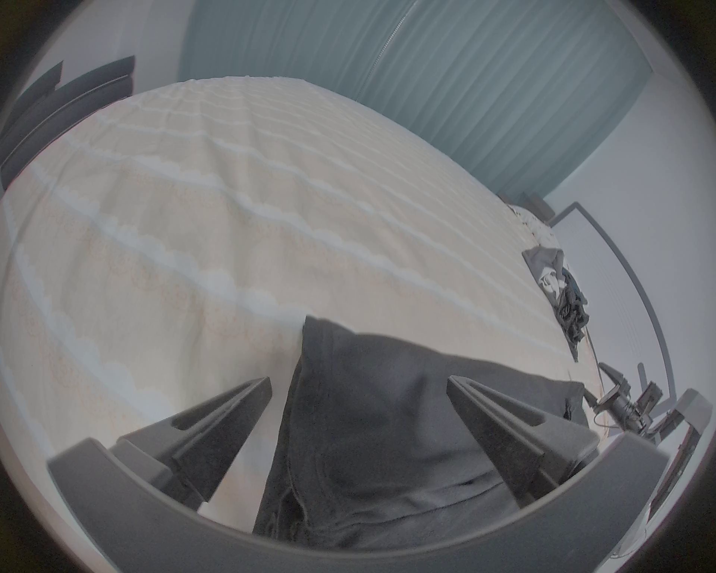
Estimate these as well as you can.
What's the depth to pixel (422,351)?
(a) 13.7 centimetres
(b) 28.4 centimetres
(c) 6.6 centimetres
(a)
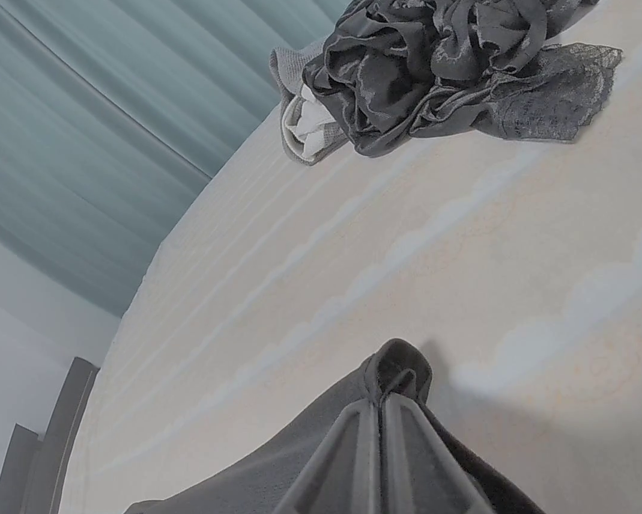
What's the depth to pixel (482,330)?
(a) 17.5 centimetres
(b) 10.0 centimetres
(b)
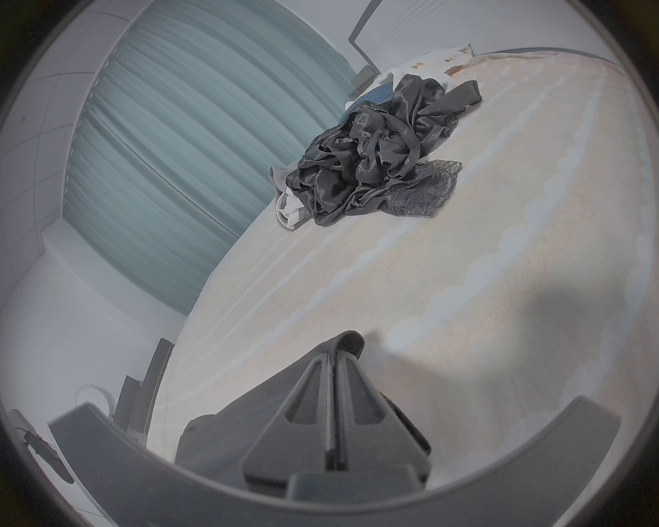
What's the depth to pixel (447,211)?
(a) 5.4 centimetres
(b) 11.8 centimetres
(b)
